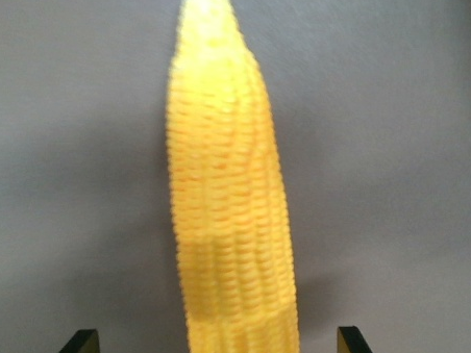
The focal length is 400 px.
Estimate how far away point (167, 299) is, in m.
0.201
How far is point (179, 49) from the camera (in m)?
0.165
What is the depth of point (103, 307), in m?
0.200
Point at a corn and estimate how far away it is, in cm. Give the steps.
Position in the image: (228, 236)
Opposite edges: (171, 212), (286, 199)
Span in the image = √((286 - 171)² + (212 - 199)²) = 116 px
Actual span ≈ 4.8 cm
Depth = focal length × actual span / span in the image = 400 × 4.8 / 116 = 16.6 cm
